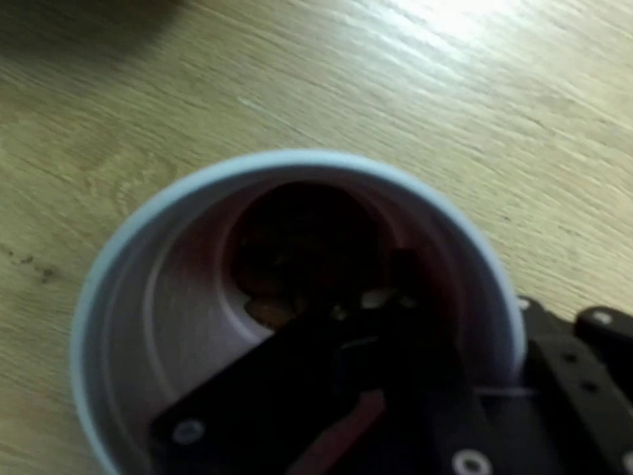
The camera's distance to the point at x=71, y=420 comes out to 0.243 m.
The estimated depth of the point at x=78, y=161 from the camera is 0.218 m.
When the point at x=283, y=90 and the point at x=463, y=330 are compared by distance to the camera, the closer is the point at x=463, y=330.
